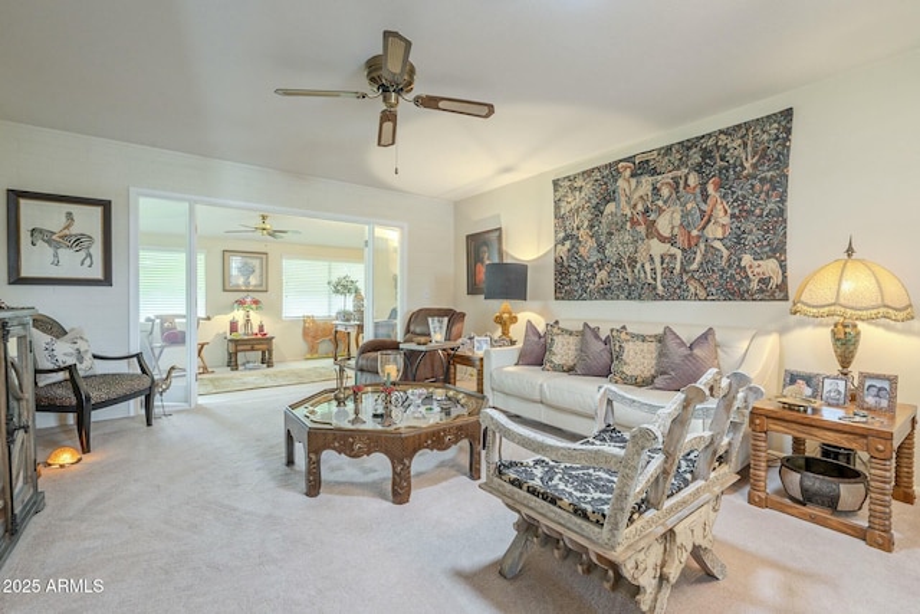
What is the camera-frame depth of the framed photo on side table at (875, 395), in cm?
215.8
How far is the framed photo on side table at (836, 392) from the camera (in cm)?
228.7
